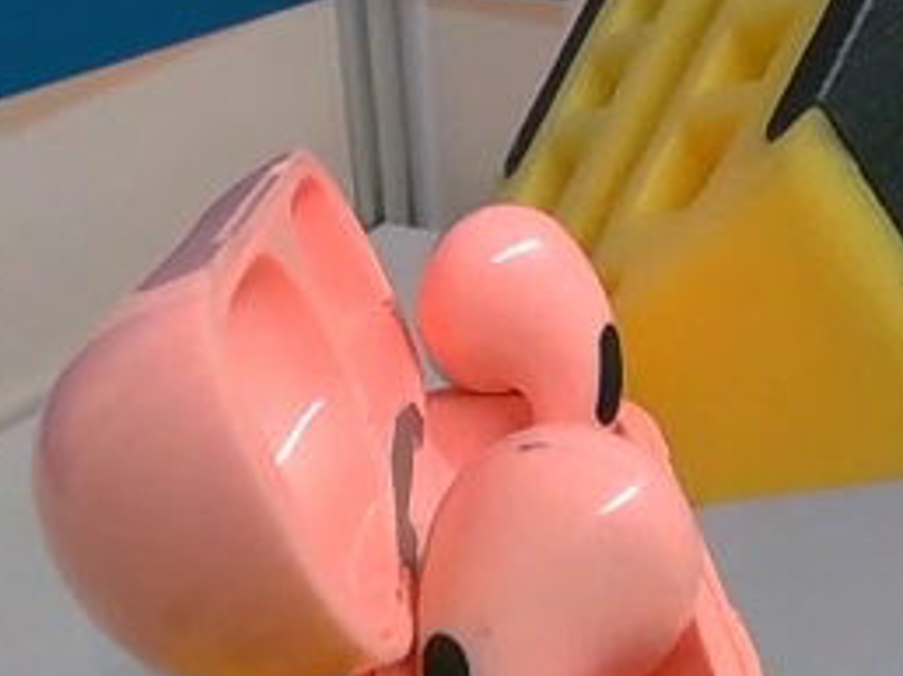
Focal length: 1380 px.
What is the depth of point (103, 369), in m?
0.063
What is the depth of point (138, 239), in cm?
69.6
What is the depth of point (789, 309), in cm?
11.2
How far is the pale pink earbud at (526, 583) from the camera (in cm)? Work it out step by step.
Actual size ≈ 1.5 cm
Edges: (418, 583), (701, 583)
Apparent size = 701 - 418 = 283 px
Distance from the camera = focal length · actual size / apparent size = 1380 · 1.5 / 283 = 7.3 cm
